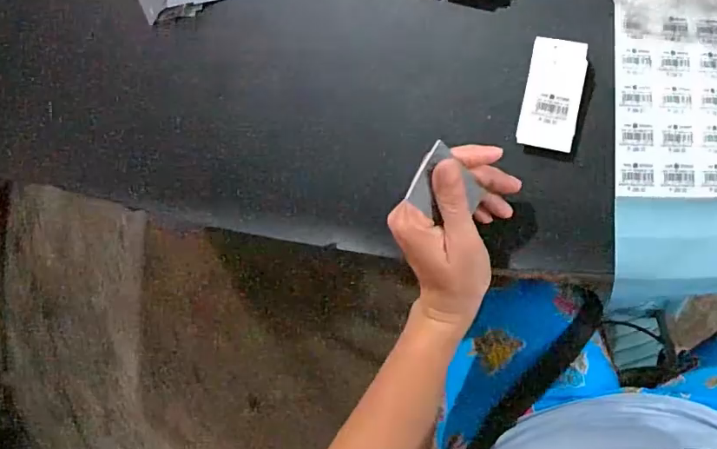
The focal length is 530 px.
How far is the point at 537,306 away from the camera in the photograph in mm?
458

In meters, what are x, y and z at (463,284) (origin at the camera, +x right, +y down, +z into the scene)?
(0.067, 0.039, 0.340)

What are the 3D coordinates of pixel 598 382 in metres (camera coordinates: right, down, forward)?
(0.202, 0.149, 0.430)

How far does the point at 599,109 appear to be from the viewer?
364 mm

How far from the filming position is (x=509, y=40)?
392mm

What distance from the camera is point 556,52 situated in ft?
1.18

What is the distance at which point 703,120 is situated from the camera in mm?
332

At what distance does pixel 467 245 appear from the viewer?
1.074 ft

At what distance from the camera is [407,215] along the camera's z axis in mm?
330

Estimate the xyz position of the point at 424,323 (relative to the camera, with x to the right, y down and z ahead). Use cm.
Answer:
(4.4, 7.0, 37.4)

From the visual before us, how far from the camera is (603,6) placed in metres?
0.36

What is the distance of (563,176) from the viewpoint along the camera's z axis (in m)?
0.37
